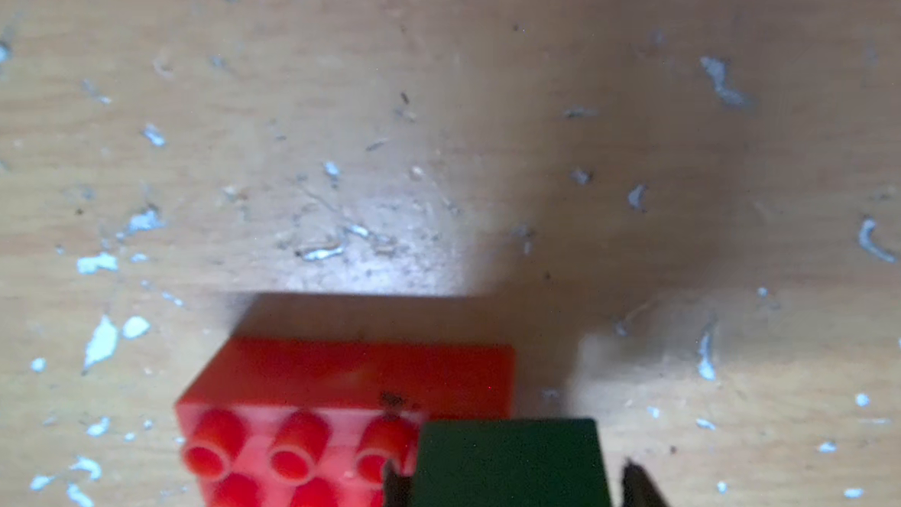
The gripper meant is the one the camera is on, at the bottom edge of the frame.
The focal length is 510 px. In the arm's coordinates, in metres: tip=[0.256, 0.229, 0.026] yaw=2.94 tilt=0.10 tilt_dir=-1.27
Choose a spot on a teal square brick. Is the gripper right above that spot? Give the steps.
Teal square brick: pixel (511, 499)
Spot straight below the gripper: (511, 497)
Offset right in the picture ≈ 0.001 m
Offset up in the picture ≈ 0.016 m
Picture right, in the arm's axes = (cos(yaw), sin(yaw)) = (cos(2.94), sin(2.94)) = (-0.980, 0.200)
Picture up, in the arm's axes = (-sin(yaw), cos(yaw)) = (-0.200, -0.980)
Move = offset right * picture right + offset up * picture up = 0.001 * (-0.980, 0.200) + 0.016 * (-0.200, -0.980) = (-0.004, -0.015) m
Goal = tip + move = (0.256, 0.229) + (-0.004, -0.015) = (0.252, 0.214) m
Distance to move = sqrt((-0.004)^2 + (-0.015)^2) = 0.016 m
Lined up (within 0.02 m)? 0.016 < 0.02, so yes
